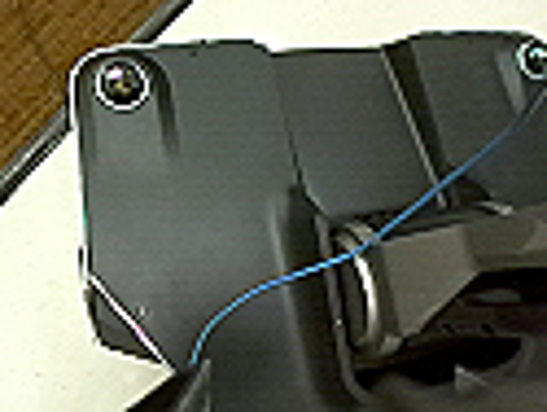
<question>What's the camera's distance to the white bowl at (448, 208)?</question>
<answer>I don't see a white bowl.</answer>
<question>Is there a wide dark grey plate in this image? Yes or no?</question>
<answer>Yes.</answer>
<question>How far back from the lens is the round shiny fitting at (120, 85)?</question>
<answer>Its depth is about 40.8 centimeters.</answer>
